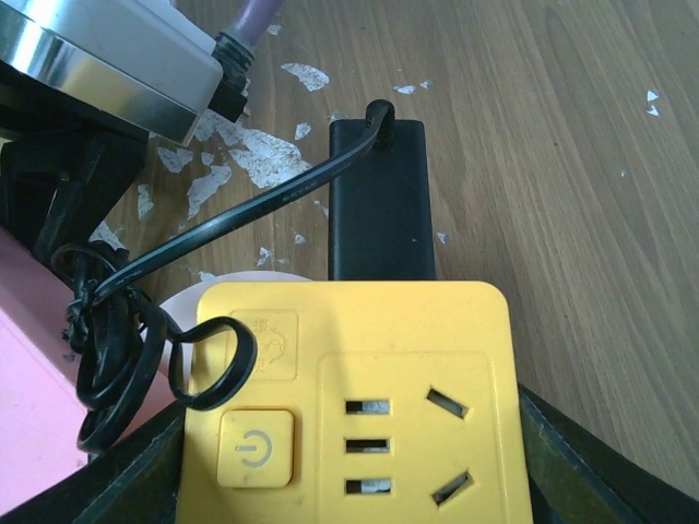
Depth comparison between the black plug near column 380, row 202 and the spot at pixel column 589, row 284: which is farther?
The spot at pixel column 589, row 284

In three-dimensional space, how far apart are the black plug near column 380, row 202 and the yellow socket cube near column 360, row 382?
~1.8 in

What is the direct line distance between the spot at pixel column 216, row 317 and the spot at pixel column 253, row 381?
~0.5 in

